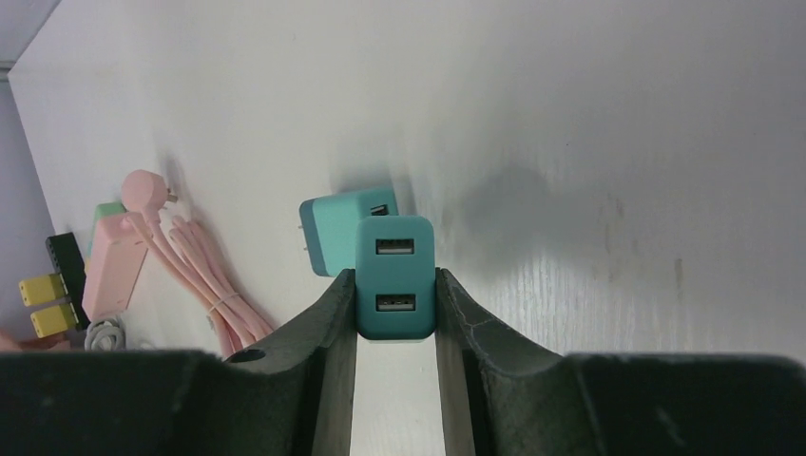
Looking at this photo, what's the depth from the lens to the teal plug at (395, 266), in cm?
approx. 13.1 cm
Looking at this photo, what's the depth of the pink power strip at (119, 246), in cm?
approx. 40.8 cm
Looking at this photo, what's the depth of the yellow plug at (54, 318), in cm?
approx. 63.3 cm
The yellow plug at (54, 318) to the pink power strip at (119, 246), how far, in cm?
approx. 36.2 cm
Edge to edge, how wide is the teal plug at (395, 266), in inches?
approx. 1.0 in
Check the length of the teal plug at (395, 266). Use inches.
approx. 1.5 in
